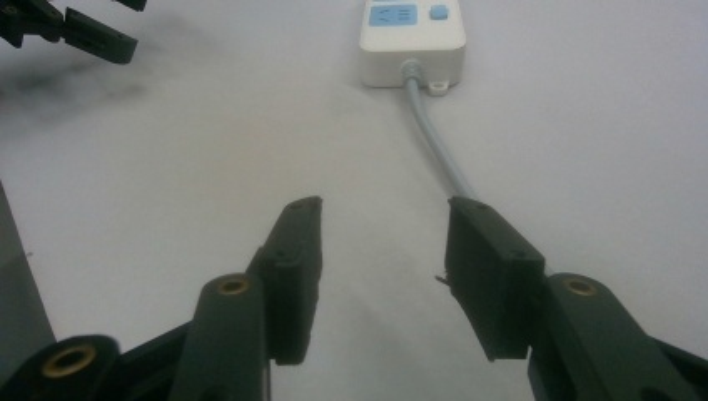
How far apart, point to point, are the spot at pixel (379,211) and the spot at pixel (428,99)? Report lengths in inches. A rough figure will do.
4

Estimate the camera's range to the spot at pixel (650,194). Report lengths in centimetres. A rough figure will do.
18

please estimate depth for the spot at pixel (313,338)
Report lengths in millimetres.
150

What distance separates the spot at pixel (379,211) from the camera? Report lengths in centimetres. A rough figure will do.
19

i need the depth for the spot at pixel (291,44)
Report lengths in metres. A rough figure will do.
0.31

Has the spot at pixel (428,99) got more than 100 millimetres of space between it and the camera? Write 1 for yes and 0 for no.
1

